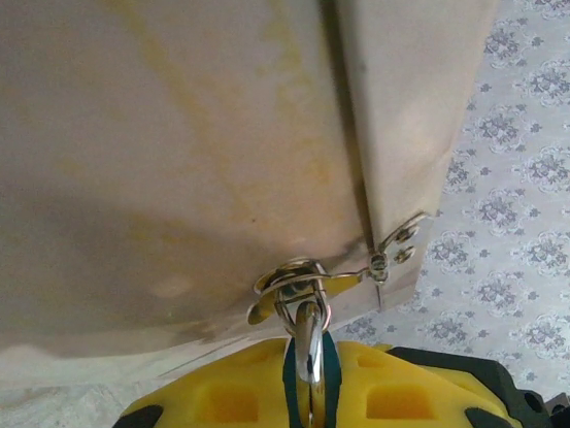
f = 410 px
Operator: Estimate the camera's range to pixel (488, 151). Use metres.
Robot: 0.550 metres.
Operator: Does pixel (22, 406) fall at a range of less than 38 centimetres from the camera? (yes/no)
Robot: Yes.
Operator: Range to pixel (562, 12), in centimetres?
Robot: 51.6 centimetres.
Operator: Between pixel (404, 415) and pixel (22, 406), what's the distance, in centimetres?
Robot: 17.0 centimetres.
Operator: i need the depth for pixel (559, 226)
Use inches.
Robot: 20.9 inches.
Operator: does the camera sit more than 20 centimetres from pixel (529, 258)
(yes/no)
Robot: Yes.
